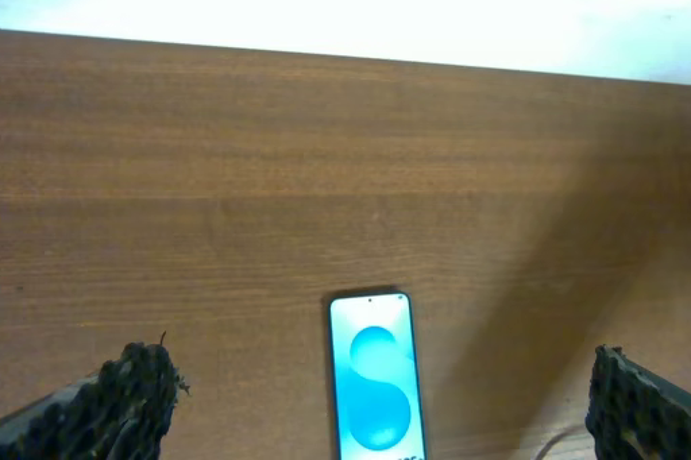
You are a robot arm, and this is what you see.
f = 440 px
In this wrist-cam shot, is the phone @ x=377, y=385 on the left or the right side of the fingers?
left
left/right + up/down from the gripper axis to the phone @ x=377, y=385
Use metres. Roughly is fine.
left: 0.01 and down: 0.23
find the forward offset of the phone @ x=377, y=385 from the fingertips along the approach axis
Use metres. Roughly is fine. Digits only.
0.21
